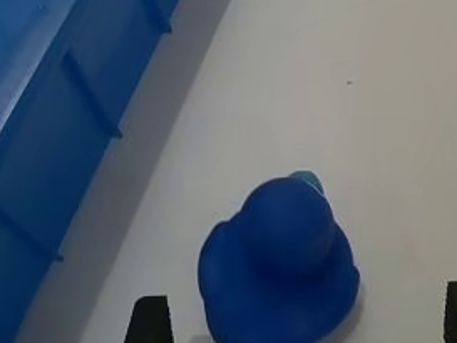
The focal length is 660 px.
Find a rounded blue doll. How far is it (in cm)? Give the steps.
Pixel: (278, 275)
Edge pixels: (204, 307), (346, 238)
Span in pixels = √((346 - 204)² + (307 - 238)²) = 158 px
Real span ≈ 4.5 cm
Distance = focal length × real span / span in pixels = 660 × 4.5 / 158 = 18.8 cm
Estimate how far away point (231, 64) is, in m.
0.250
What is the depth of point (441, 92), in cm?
24.3
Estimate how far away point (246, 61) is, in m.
0.251
